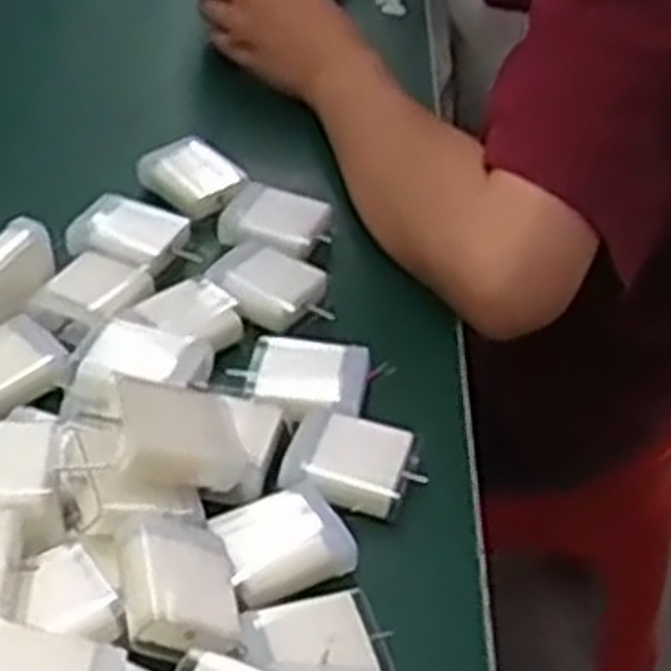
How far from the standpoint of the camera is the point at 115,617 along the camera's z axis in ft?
1.290

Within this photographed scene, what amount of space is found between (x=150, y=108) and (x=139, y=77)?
0.049 meters

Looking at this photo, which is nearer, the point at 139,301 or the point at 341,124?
the point at 139,301

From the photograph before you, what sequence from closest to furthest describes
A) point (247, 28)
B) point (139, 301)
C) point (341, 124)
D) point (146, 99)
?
point (139, 301) → point (341, 124) → point (247, 28) → point (146, 99)

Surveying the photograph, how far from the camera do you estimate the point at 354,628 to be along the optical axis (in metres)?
0.415

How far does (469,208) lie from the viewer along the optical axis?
556 mm

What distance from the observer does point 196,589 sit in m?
0.405

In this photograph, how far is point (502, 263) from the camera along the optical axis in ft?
1.772

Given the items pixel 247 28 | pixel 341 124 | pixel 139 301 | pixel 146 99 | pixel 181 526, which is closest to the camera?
pixel 181 526

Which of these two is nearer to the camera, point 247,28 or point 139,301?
point 139,301

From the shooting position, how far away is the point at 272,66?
70.9 centimetres

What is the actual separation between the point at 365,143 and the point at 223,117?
14.5 cm

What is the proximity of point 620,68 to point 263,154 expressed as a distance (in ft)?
0.738

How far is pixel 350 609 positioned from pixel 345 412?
0.109m

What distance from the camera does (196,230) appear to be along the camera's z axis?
2.029 feet

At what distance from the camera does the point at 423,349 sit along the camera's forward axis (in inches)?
21.77

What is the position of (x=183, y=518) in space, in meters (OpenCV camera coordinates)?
(-0.058, 0.070, 0.440)

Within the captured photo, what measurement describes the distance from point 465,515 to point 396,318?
127 millimetres

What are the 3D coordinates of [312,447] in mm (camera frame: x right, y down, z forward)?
(-9, 47, 487)

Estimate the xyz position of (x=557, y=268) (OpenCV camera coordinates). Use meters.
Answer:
(0.103, -0.030, 0.545)

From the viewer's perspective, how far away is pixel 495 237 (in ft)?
1.777

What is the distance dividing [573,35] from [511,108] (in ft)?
0.163

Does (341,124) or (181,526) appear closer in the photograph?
(181,526)
